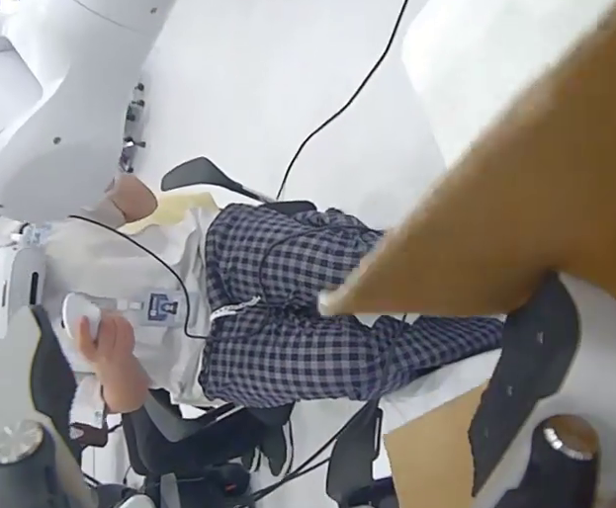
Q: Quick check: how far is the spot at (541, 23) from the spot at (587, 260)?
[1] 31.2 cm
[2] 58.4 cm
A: [1] 31.2 cm
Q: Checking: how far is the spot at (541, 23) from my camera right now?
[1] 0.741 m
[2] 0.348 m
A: [2] 0.348 m
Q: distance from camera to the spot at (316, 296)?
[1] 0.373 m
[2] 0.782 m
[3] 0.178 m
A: [2] 0.782 m
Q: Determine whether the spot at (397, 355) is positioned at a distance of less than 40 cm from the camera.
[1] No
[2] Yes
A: [1] No
